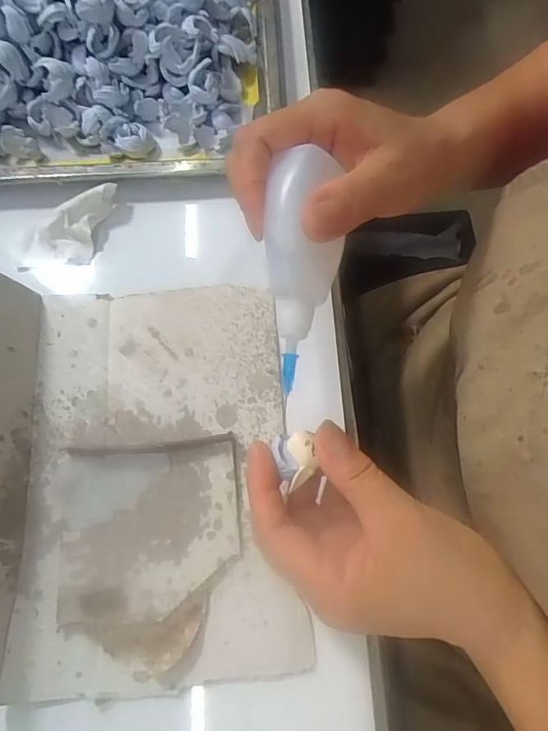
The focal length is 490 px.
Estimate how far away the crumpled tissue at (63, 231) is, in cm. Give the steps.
Opposite edges: (21, 267), (116, 185)
Physical size ≈ 8.8 cm
Apparent size = √((116 − 21)² + (267 − 185)²) = 125 px
Distance from the camera = focal length × physical size / apparent size = 490 × 8.8 / 125 = 34.5 cm
